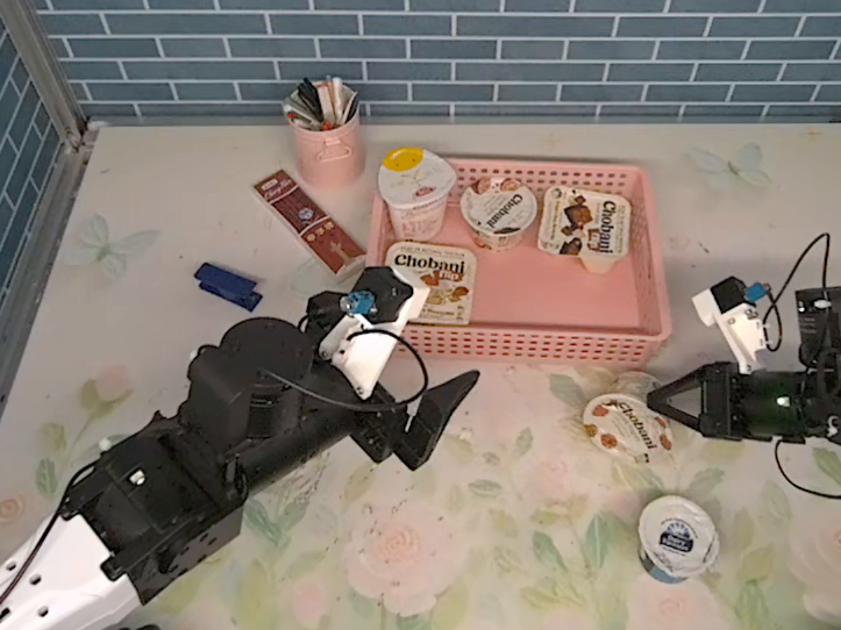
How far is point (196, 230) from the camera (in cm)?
111.0
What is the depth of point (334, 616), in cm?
81.7
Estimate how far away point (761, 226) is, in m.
1.120
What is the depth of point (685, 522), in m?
0.813
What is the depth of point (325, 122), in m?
1.094
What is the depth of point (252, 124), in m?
1.246
